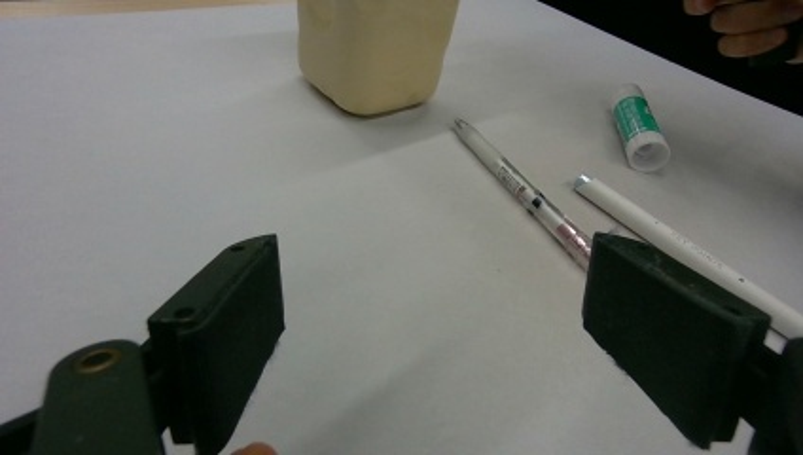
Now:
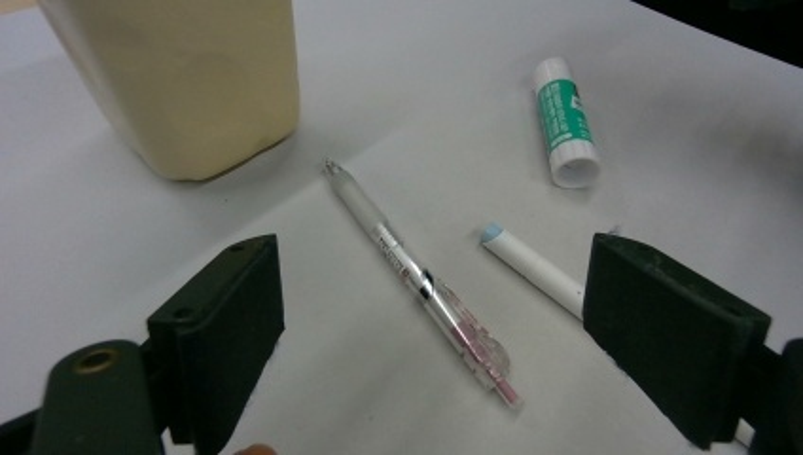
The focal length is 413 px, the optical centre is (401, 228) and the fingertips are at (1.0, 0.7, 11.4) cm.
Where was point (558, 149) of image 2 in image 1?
[634, 138]
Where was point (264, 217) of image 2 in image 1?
[409, 147]
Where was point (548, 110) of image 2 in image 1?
[625, 115]
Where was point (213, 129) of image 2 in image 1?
[392, 73]
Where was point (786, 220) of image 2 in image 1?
out of view
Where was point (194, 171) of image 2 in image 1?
[365, 105]
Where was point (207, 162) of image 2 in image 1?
[376, 99]
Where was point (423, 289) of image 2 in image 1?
[535, 200]
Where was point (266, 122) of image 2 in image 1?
[420, 81]
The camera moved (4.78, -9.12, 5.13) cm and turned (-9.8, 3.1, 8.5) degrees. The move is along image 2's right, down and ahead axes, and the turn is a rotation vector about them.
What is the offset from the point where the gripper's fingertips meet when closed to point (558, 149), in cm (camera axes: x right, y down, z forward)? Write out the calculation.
Same point in image 1: (634, 138)
Lens distortion: small
Without the rotation = (634, 138) rotated by (9.8, -3.1, -8.5) degrees = (597, 31)
Disparity in y = 31 - 149 = -118 px
Pixels from centre = 31 - 228 = -197 px
Depth = (focal length * move down - pixels from centre * move ahead) / disparity = (413 * (-9.12) - (-197) * 5.13) / (-118) = (-3766.56 - (-1010.61)) / (-118) = -2755.95 / (-118) = 23.4 cm
Right of the camera = (x - centre x) * depth / focal length = (558 - 401) * 23.4 / 413 = 8.9 cm
Down from the camera = (y - centre y) * depth / focal length = (149 - 228) * 23.4 / 413 = -4.5 cm
From the fingertips = (right, down, depth) - fingertips = (8.9, -4.5, 23.4) - (1.0, 0.7, 11.4) = (7.9, -5.2, 12.0) cm
Would closing now pinch that exact spot? no
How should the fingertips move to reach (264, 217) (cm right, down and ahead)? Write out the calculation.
Same point in image 1: (409, 147)
Lens distortion: small
Without the rotation = (409, 147) rotated by (9.8, -3.1, -8.5) degrees = (368, 72)
Disparity in y = 72 - 217 = -145 px
Pixels from centre = 72 - 228 = -156 px
Depth = (focal length * move down - pixels from centre * move ahead) / disparity = (413 * (-9.12) - (-156) * 5.13) / (-145) = (-3766.56 - (-800.28)) / (-145) = -2966.28 / (-145) = 20.5 cm
Right of the camera = (x - centre x) * depth / focal length = (264 - 401) * 20.5 / 413 = -6.8 cm
Down from the camera = (y - centre y) * depth / focal length = (217 - 228) * 20.5 / 413 = -0.5 cm
From the fingertips = (right, down, depth) - fingertips = (-6.8, -0.5, 20.5) - (1.0, 0.7, 11.4) = (-7.8, -1.2, 9.1) cm
Would closing now pinch that exact spot? no
